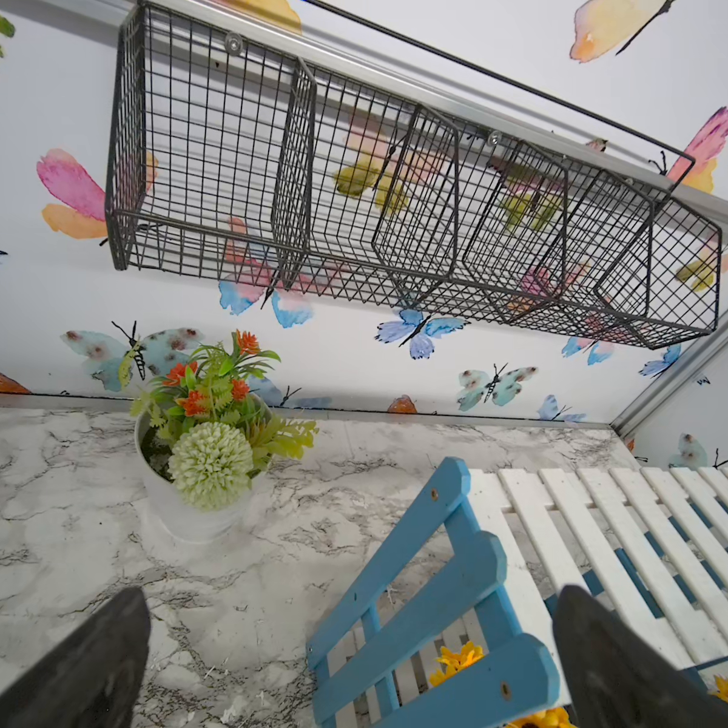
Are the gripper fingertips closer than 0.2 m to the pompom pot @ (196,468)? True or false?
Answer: False
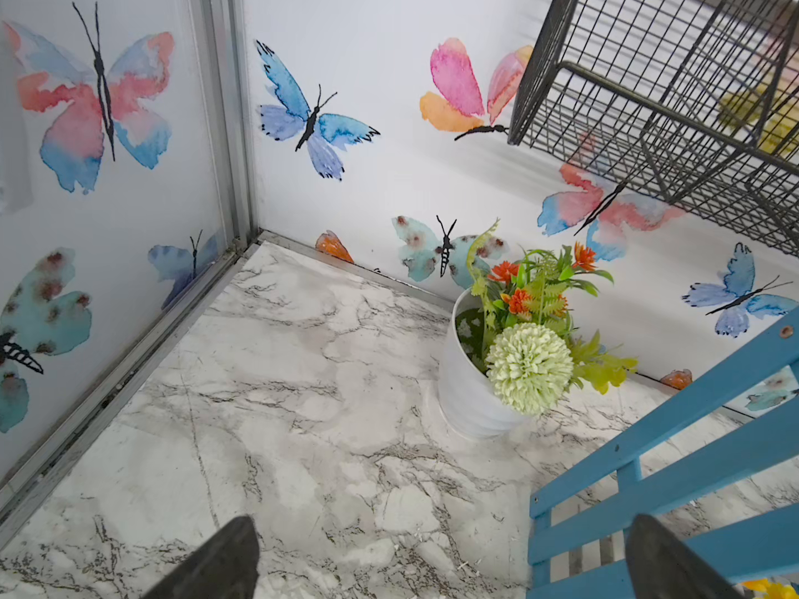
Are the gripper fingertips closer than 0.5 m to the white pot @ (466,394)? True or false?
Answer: True
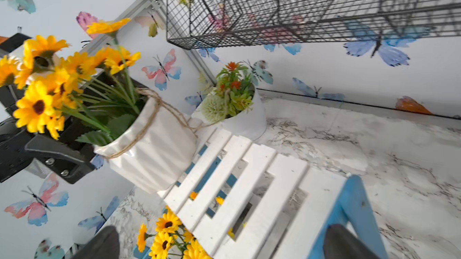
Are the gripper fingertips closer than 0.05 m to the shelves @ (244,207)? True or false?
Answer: False
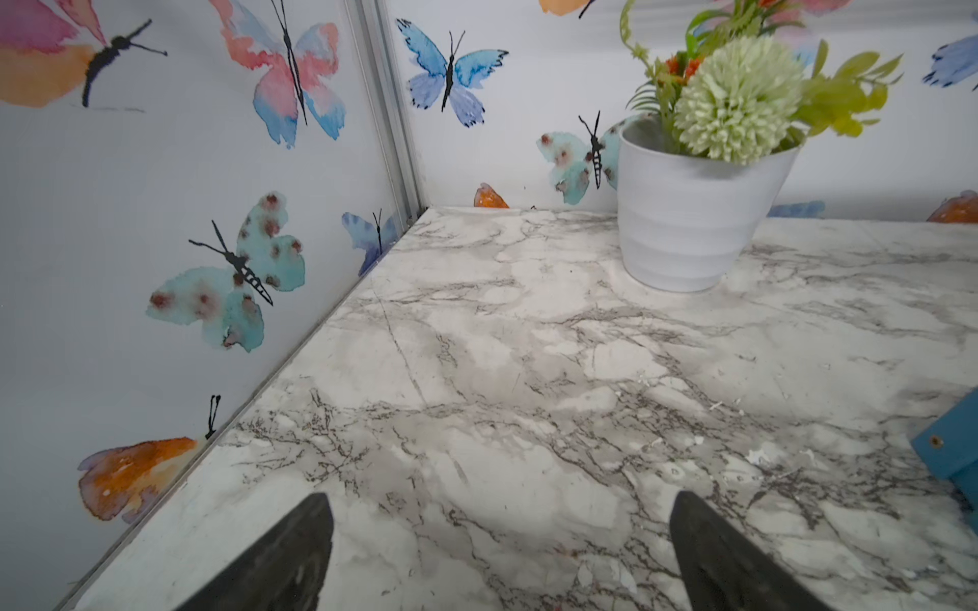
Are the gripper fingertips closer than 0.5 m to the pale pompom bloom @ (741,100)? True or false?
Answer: True
